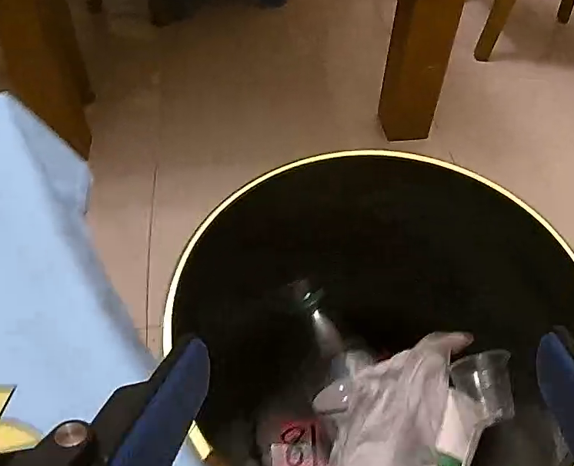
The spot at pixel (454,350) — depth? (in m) approximately 0.335m
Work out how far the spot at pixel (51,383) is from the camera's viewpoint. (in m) approximately 0.181m
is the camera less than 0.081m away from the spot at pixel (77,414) no
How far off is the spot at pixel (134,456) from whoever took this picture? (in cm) approximately 7.4cm
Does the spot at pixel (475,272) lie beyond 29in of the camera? no
